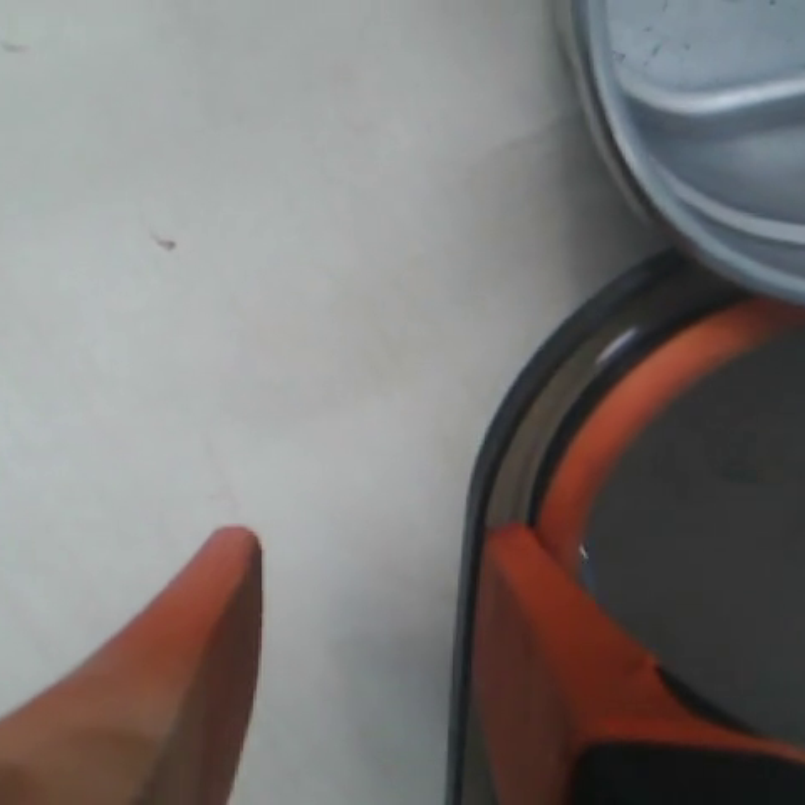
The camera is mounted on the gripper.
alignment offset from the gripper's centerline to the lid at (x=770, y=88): right by 2.4 in, then up by 2.6 in
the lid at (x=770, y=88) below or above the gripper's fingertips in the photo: above
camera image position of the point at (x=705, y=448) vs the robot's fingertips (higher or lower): higher
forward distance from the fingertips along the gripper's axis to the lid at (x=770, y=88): 1.2 in
